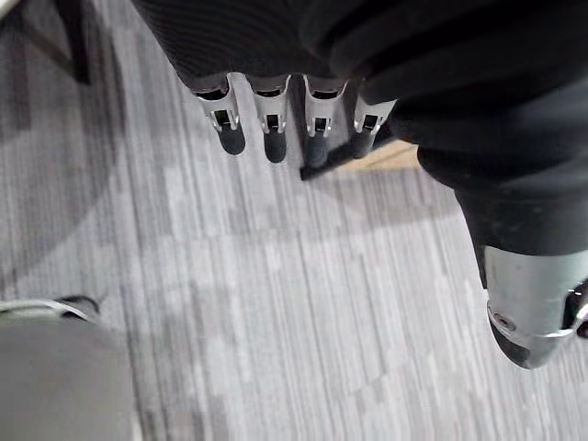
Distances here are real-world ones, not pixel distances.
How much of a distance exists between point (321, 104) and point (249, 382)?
2.073 ft

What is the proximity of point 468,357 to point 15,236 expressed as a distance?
1295 millimetres

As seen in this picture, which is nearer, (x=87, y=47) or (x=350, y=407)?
(x=87, y=47)

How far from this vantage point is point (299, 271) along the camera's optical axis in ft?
2.347

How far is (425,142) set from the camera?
0.071 metres

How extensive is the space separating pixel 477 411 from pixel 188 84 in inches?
52.34

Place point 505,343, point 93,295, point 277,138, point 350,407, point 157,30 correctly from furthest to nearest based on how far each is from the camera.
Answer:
1. point 350,407
2. point 93,295
3. point 277,138
4. point 505,343
5. point 157,30

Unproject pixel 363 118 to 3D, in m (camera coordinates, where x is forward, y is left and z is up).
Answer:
(0.129, -0.029, 0.051)

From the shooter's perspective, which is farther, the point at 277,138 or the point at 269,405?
the point at 269,405

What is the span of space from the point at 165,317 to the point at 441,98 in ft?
1.977

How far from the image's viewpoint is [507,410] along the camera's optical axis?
109.5 cm

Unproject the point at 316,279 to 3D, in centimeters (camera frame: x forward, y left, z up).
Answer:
(73.8, -3.9, -13.5)

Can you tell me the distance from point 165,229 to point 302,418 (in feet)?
1.768

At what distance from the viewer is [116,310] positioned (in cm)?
50.9

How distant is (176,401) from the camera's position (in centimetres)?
53.5

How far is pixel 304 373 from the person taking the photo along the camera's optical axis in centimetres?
68.4

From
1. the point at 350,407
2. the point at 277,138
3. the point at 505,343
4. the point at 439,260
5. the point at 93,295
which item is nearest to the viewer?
the point at 505,343

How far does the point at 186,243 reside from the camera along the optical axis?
0.581 metres

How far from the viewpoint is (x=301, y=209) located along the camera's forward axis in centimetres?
74.3

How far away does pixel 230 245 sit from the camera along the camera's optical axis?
0.628 m

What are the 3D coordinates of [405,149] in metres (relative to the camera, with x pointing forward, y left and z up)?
(0.745, -0.278, 0.214)

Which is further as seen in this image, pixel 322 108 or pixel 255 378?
pixel 255 378

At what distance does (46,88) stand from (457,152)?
707 mm
